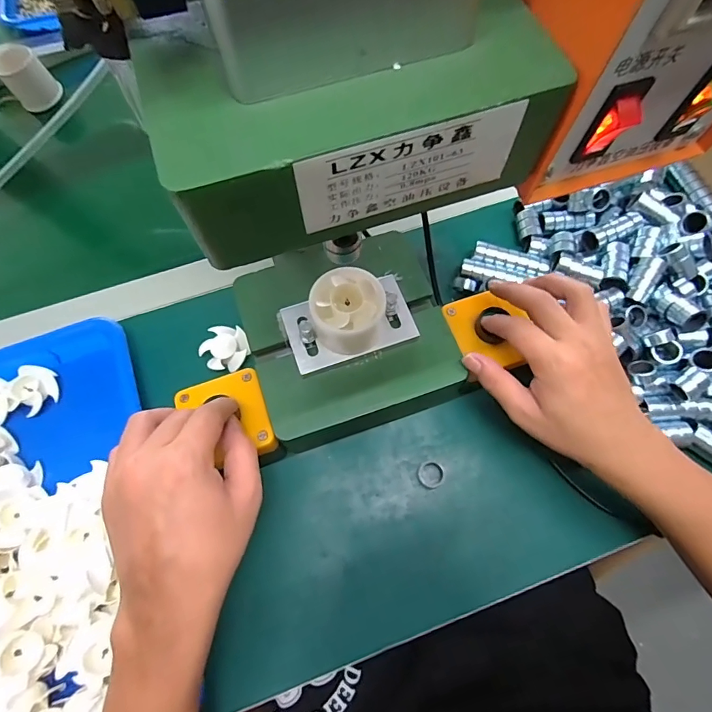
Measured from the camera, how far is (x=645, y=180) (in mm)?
469

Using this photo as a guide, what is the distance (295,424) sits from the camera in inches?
13.25

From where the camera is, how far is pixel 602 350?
305mm

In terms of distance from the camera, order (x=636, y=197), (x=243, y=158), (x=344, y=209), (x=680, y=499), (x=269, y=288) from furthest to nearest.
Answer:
(x=636, y=197) > (x=269, y=288) > (x=680, y=499) > (x=344, y=209) > (x=243, y=158)

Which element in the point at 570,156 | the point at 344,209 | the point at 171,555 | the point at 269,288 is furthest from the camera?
the point at 269,288

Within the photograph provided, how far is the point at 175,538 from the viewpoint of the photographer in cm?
23.5

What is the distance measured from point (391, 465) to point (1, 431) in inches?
13.42

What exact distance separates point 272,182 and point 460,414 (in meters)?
0.309

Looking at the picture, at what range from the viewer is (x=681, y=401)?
37.4cm

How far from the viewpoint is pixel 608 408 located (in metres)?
0.290

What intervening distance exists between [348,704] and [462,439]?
307mm

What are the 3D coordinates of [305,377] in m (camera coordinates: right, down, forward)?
(-0.040, 0.017, 0.342)

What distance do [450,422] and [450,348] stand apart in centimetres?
7.5

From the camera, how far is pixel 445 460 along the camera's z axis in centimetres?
37.8

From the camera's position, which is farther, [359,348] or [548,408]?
[359,348]

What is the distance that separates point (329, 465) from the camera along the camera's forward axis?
374mm

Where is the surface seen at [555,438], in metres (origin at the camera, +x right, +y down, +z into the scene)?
(0.143, 0.059, 0.310)

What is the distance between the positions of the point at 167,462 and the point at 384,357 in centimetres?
17.8

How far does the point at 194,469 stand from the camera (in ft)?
0.807

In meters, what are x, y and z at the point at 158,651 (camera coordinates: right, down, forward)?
(-0.103, 0.154, 0.226)

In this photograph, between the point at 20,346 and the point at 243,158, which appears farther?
the point at 20,346

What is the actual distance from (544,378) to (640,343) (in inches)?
5.86

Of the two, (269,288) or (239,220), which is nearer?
(239,220)
